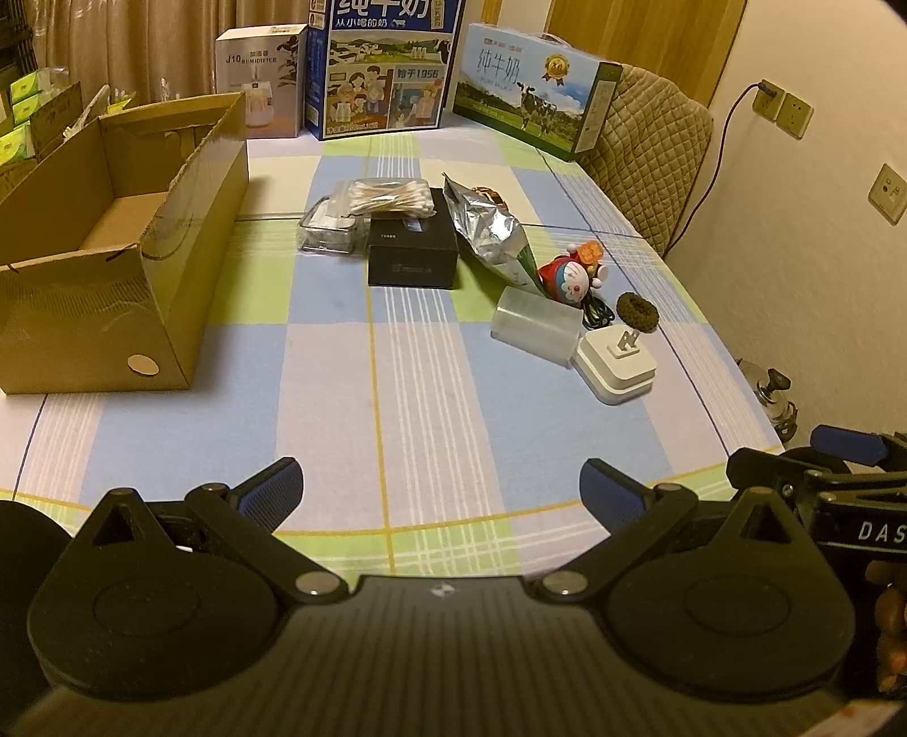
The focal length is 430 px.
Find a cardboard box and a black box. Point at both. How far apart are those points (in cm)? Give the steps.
Cardboard box: pixel (118, 228), depth ≈ 38.3 cm
Black box: pixel (407, 251), depth ≈ 36.1 cm
Offset in the image plane ≈ 36.8 cm
Depth offset = 38.3 - 36.1 = 2.2 cm
Straight-line distance = sqrt(offset in the image plane^2 + depth offset^2) = sqrt(36.8^2 + 2.2^2) = 36.9 cm
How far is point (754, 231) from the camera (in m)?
0.763
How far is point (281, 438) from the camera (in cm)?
26.7
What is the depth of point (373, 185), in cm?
38.3
